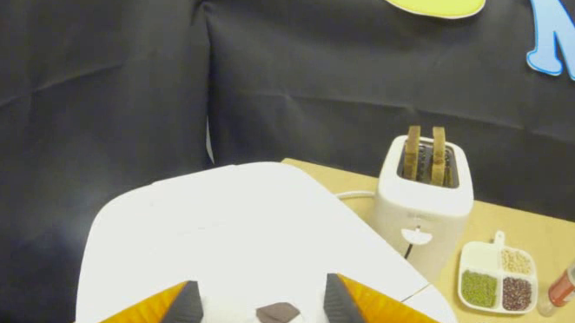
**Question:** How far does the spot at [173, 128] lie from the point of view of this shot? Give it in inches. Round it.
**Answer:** Somewhere near 33 inches.

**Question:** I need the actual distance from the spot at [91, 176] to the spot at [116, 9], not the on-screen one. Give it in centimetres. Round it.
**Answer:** It's about 56 centimetres.

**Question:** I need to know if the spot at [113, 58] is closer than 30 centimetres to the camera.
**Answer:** No.

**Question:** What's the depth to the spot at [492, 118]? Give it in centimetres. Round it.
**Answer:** Around 54 centimetres.

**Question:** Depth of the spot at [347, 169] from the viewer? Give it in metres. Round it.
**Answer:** It's about 0.79 metres away.

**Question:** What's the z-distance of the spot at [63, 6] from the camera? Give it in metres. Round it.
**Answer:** Close to 0.42 metres.

